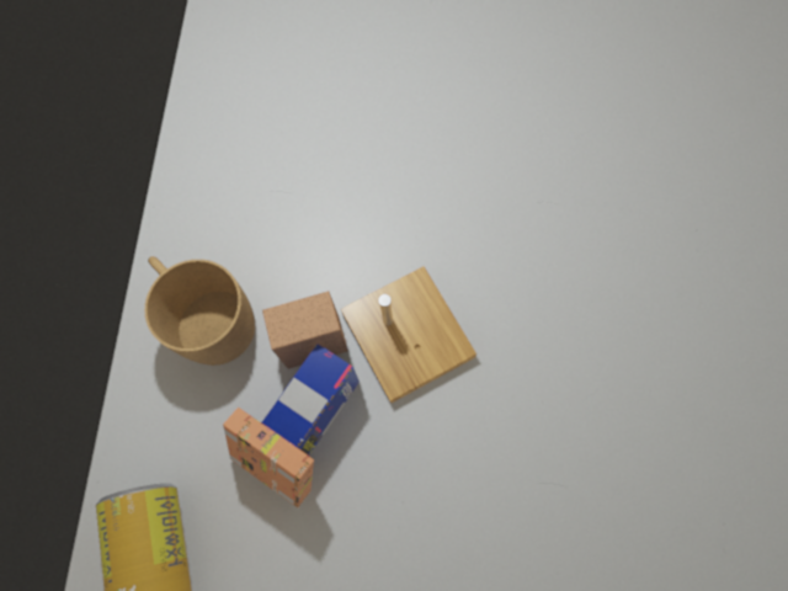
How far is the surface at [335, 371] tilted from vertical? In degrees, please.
90

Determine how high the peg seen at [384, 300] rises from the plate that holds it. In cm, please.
6.9

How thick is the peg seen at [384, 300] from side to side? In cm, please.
1.1

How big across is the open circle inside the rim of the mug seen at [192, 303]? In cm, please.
9.1

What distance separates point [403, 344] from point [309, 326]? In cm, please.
11.3

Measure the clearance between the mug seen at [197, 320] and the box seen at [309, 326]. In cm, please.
2.2

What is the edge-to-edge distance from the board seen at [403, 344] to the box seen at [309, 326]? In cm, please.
0.4

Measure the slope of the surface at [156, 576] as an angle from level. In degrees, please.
34

